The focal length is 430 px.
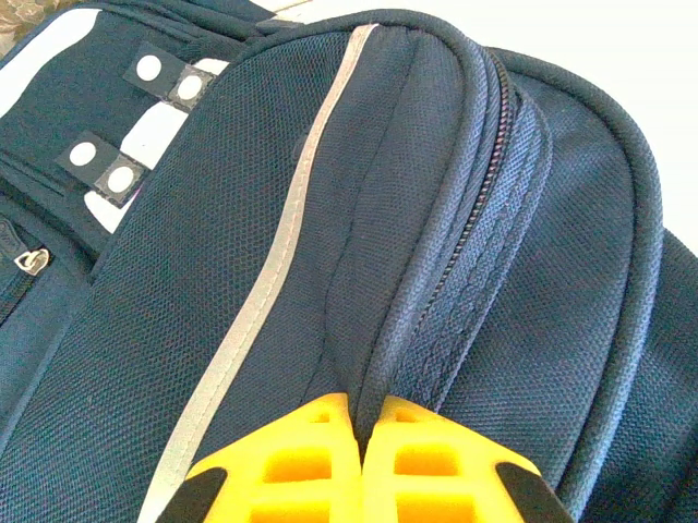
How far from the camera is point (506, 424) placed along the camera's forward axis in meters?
0.092

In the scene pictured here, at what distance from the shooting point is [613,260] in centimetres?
9.6

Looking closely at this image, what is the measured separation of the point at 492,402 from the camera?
95mm

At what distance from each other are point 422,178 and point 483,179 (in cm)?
1.3

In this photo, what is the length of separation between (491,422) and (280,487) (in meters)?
0.053

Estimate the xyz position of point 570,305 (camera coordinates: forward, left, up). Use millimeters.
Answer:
(96, -49, -10)

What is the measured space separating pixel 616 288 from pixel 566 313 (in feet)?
0.040

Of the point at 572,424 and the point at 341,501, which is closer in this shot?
the point at 341,501

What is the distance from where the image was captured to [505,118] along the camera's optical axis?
91mm

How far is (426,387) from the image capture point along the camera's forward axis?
0.090 m

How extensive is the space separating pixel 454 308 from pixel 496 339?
16 millimetres

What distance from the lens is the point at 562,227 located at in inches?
4.02

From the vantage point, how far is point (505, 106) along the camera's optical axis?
0.091 m

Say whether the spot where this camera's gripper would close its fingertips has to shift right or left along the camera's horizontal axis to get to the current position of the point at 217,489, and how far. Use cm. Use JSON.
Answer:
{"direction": "left", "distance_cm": 2.1}

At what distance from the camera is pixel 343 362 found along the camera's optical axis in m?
0.094

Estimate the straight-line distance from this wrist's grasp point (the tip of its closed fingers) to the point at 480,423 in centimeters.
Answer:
2.7

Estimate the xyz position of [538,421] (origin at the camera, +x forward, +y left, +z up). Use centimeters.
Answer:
(9.0, -4.0, -3.4)

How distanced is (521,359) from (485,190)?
39 mm

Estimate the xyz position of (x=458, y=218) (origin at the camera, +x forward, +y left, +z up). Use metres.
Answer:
(0.085, -0.021, 0.009)

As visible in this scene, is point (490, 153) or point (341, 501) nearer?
point (341, 501)

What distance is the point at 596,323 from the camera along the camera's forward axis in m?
0.093

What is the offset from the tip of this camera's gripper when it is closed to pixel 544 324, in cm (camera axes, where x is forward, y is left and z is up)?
(0.3, -4.2, 2.0)
